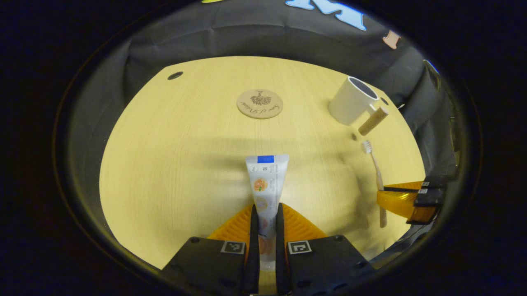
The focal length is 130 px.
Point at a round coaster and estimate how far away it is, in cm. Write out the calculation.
Pixel: (258, 103)
Endpoints: (236, 103), (283, 103)
Size in pixels = 283 - 236 = 47 px
Actual size ≈ 10.5 cm
Depth = focal length × actual size / size in pixels = 130 × 10.5 / 47 = 29.0 cm
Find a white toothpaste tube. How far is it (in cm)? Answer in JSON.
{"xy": [266, 167], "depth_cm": 11.5}
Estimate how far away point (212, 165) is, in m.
0.200
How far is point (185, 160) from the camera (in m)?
0.198
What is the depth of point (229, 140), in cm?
22.6
